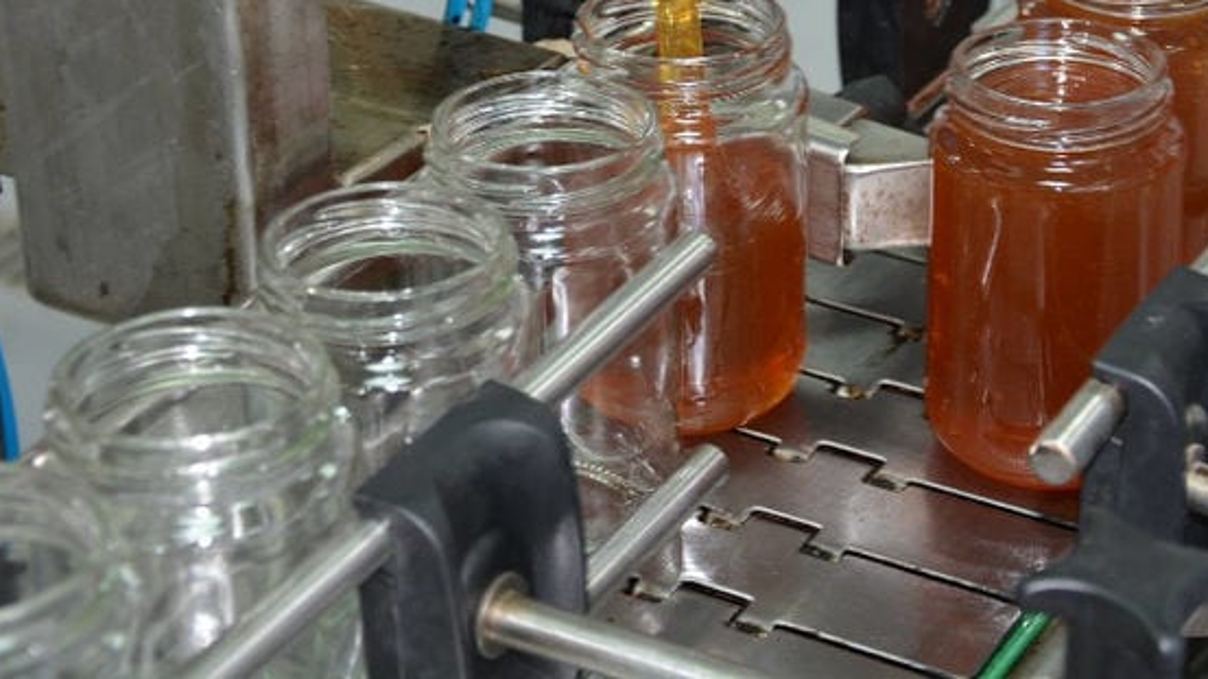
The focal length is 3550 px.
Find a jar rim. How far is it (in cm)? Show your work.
Position in the image: (387, 236)
Edge pixels: (258, 265), (516, 260)
Size in the image = √((516 − 258)² + (265 − 260)²) = 258 px
Physical size ≈ 7.2 cm
Distance from the camera = focal length × physical size / size in the image = 3550 × 7.2 / 258 = 99.1 cm
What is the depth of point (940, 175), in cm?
109.4
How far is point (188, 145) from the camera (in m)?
1.02
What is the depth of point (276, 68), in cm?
102.7
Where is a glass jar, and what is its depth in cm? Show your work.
Position in the image: (1040, 225)
Edge pixels: (984, 470), (1088, 25)
Size in the image = √((1088 − 984)² + (470 − 25)²) = 457 px
Physical size ≈ 14.0 cm
Distance from the camera = focal length × physical size / size in the image = 3550 × 14.0 / 457 = 108.8 cm
